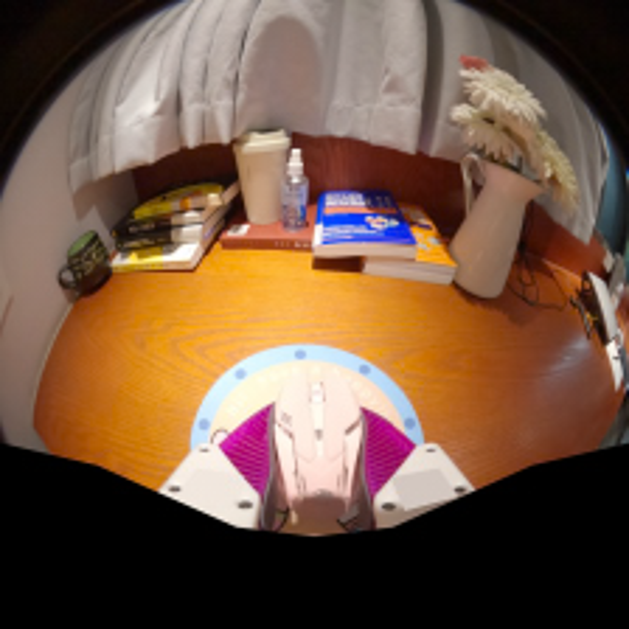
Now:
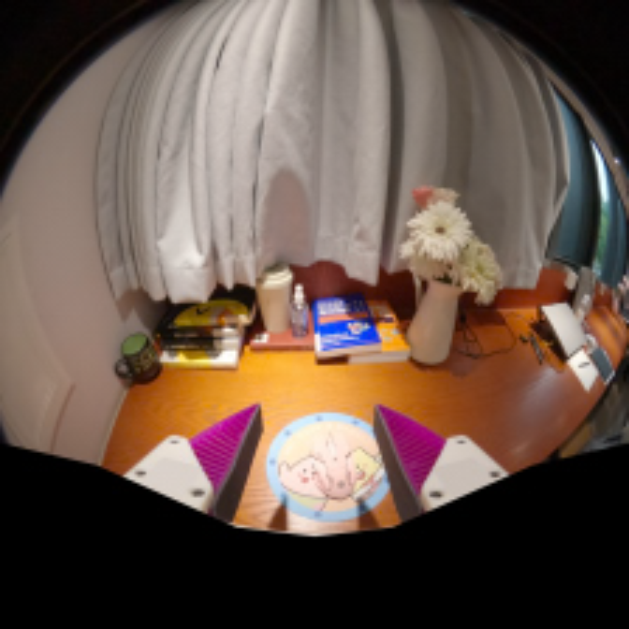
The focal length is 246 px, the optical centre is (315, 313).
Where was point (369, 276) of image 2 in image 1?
[404, 139]
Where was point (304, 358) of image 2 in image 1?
[296, 259]
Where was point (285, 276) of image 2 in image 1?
[277, 138]
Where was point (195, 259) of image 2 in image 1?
[148, 110]
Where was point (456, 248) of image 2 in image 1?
[533, 113]
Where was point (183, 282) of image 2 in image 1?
[130, 141]
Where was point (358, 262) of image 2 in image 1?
[387, 121]
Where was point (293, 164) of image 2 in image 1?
[299, 14]
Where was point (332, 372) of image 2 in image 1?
[336, 281]
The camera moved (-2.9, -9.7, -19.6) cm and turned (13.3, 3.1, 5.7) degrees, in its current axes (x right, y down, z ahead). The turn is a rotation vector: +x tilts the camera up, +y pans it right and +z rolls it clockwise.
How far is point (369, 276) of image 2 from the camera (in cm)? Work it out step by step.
In image 1: (404, 139)
Lens distortion: too large to triangulate
Depth by eye ≈ 49.1 cm
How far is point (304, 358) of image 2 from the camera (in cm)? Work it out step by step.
In image 1: (296, 259)
Lens distortion: small
With the camera's turn undone = (296, 259) rotated by (-13.3, -3.1, -5.7) degrees = (281, 319)
Disparity in y = 319 - 358 = -39 px
Pixels from centre = 319 - 313 = 6 px
Depth = (focal length · move down - pixels from centre · move ahead) / disparity = (246 · (-9.7) - 6 · (-19.6)) / (-39) = (-2386.2 - (-117.6)) / (-39) = -2268.6 / (-39) = 58.2 cm
